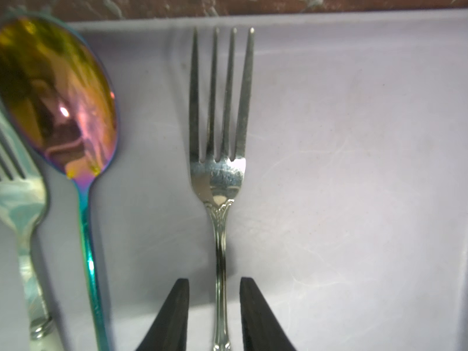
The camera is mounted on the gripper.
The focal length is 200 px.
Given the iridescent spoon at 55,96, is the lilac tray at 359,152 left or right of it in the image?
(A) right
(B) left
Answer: A
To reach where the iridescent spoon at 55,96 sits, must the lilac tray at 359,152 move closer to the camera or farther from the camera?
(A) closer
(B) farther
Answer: A
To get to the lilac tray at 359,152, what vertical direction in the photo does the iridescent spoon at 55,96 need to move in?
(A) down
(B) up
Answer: A
